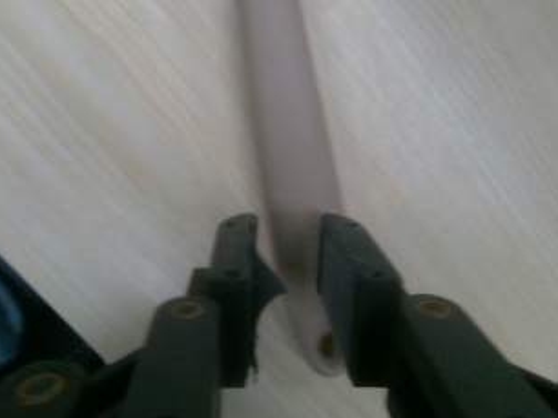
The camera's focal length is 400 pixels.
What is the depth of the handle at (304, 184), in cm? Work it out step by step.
Actual size ≈ 2.3 cm
Opposite edges: (264, 192), (335, 179)
Size in the image = √((335 − 264)² + (192 − 179)²) = 72 px
Distance = focal length × actual size / size in the image = 400 × 2.3 / 72 = 12.8 cm
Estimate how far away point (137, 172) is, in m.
0.130
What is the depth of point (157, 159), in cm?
12.9
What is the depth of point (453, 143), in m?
0.127
